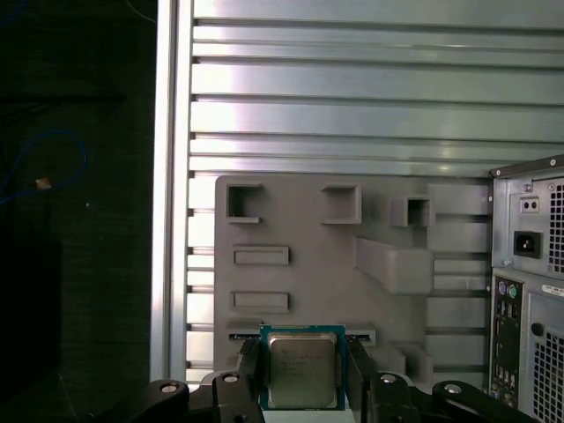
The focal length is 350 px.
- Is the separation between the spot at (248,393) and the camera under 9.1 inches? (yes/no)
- yes
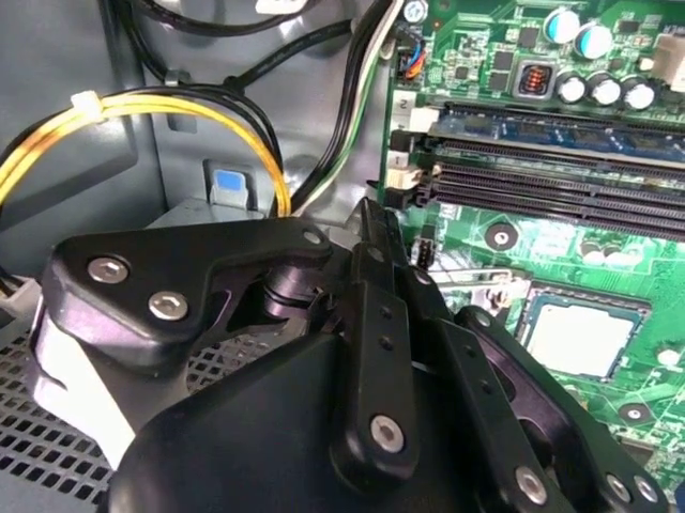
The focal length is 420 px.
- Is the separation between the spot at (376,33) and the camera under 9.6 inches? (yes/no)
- yes
